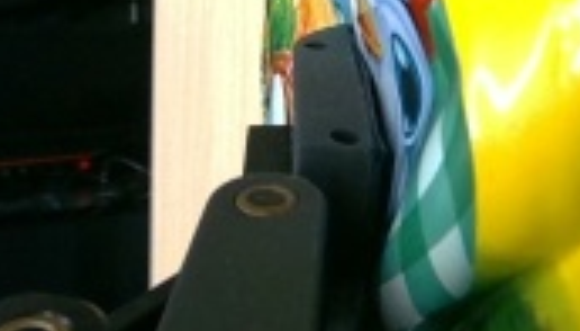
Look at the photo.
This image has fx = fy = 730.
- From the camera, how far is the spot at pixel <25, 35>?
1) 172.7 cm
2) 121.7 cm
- 1) 172.7 cm
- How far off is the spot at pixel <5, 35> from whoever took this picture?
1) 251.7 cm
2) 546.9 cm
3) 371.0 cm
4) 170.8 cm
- 4) 170.8 cm
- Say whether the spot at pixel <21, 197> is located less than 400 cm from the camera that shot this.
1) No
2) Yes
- 2) Yes
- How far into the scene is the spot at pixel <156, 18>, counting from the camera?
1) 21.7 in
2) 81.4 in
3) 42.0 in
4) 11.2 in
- 1) 21.7 in
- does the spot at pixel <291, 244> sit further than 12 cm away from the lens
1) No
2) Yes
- 1) No
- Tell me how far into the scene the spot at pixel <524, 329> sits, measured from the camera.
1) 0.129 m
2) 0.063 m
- 2) 0.063 m
